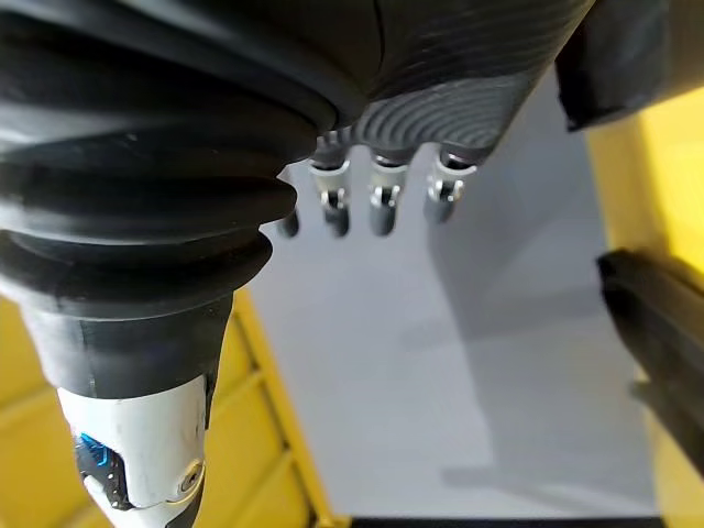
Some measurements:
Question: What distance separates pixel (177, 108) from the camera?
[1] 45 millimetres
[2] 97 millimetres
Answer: 1

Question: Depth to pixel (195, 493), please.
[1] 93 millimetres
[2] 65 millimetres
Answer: 1

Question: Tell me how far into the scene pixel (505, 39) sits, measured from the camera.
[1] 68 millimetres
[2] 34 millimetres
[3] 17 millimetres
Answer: 1

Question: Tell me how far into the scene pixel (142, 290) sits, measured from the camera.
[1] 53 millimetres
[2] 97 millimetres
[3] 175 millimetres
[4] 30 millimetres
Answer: 1

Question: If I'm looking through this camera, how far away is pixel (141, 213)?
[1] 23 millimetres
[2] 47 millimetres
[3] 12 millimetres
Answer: 2

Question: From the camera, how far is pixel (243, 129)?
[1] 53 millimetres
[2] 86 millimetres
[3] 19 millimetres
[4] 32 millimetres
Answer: 1

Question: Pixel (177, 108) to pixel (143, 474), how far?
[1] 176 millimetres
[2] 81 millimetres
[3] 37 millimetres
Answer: 2

